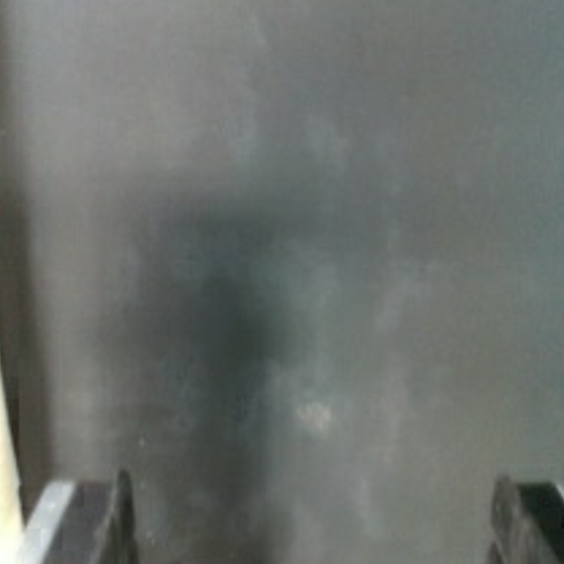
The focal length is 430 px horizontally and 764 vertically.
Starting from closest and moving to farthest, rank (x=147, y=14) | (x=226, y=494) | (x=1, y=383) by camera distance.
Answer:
(x=147, y=14) → (x=1, y=383) → (x=226, y=494)

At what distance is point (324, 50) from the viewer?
0.478ft

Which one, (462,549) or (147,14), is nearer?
(147,14)

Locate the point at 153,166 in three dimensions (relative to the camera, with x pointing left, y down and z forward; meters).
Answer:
(0.045, -0.023, 0.149)

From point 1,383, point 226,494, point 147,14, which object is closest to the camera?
point 147,14

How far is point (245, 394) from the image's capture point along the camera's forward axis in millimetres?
176

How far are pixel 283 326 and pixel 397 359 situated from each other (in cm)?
4.9

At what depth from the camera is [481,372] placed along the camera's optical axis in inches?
7.30

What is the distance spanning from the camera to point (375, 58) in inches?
5.84

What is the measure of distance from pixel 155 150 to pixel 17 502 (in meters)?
0.102

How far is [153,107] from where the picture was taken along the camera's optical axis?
0.144 m

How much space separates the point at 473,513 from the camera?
0.205 m

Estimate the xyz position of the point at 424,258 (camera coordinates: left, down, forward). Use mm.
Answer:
(-56, -5, 169)

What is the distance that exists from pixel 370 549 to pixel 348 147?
0.367 ft

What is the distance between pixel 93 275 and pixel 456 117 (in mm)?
136

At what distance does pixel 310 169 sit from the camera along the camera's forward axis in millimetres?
155

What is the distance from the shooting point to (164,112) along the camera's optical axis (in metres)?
0.145

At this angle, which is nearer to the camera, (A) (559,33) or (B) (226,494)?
(A) (559,33)

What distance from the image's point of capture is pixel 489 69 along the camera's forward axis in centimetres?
15.4

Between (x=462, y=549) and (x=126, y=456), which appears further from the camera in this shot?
(x=462, y=549)

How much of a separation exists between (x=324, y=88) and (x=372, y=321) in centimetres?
5.8

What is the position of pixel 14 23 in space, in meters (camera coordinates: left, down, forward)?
(0.083, -0.045, 0.134)

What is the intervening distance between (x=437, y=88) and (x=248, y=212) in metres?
0.072
